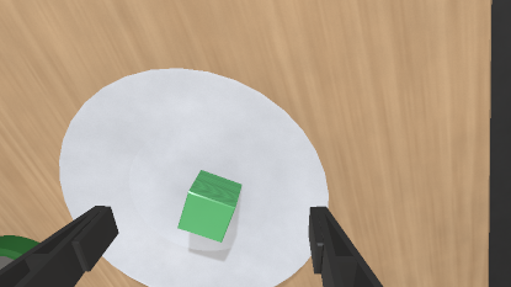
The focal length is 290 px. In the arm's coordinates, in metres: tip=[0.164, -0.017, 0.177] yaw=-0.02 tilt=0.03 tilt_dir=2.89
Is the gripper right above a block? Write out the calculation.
Block: pixel (209, 206)
Going straight down, the gripper lands at: (247, 125)
Offset right in the image ≈ -0.025 m
Offset up in the image ≈ -0.050 m
Image right, in the arm's axes = (cos(yaw), sin(yaw)) = (cos(-0.02), sin(-0.02)) = (1.000, -0.020)
Image up, in the arm's axes = (-sin(yaw), cos(yaw)) = (0.020, 1.000)
Move = offset right * image right + offset up * image up = -0.025 * (1.000, -0.020) + (-0.050) * (0.020, 1.000) = (-0.026, -0.050) m
New position = tip + move = (0.164, -0.017) + (-0.026, -0.050) = (0.138, -0.067) m
Distance to move = sqrt((-0.026)^2 + (-0.050)^2) = 0.056 m
Lined up (within 0.02 m)? 0.056 >= 0.02, so no
